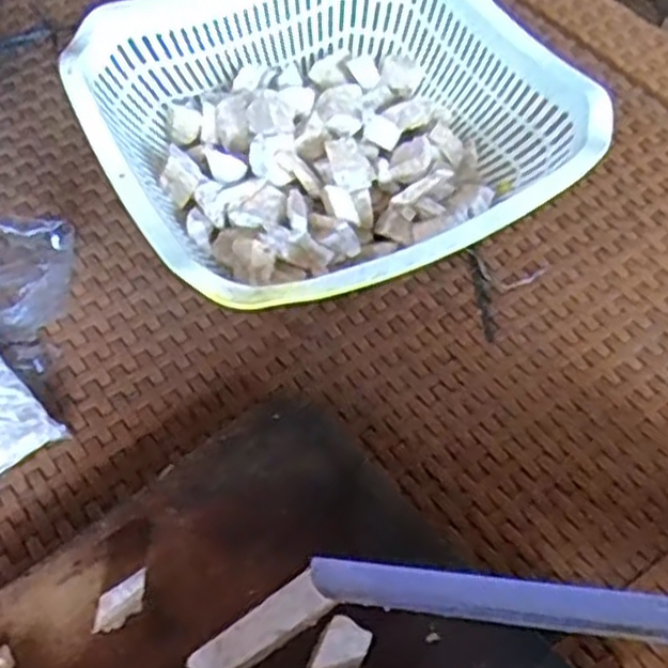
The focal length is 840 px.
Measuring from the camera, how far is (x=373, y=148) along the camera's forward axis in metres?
0.56

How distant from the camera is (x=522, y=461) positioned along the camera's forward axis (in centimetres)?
47.7

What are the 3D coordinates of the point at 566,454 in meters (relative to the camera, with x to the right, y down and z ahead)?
(0.133, 0.069, 0.479)

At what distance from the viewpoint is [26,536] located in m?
0.45

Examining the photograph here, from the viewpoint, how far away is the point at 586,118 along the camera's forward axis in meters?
0.51

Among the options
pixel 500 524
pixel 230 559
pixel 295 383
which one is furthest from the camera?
pixel 295 383

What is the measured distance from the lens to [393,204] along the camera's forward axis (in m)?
0.53

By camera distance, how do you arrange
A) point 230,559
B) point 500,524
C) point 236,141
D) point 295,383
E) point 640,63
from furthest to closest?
1. point 640,63
2. point 236,141
3. point 295,383
4. point 500,524
5. point 230,559

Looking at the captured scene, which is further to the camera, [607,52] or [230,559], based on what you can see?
[607,52]

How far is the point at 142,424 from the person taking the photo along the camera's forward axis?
49.1 centimetres

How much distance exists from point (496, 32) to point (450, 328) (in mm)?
208

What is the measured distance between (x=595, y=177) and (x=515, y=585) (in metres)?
0.36

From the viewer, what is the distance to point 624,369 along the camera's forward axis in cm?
51.2

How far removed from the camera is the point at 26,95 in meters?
0.66

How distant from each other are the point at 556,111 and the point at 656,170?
11.3 centimetres

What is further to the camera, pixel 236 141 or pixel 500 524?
pixel 236 141

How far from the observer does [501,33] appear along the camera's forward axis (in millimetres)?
573

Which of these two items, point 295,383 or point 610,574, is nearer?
point 610,574

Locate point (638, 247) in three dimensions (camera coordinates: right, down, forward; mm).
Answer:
(201, -57, 560)

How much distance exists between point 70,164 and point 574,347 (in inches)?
14.85

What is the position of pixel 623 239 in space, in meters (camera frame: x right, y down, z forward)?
(0.192, -0.062, 0.564)

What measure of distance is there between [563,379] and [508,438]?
5.5cm

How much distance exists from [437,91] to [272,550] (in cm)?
36.3
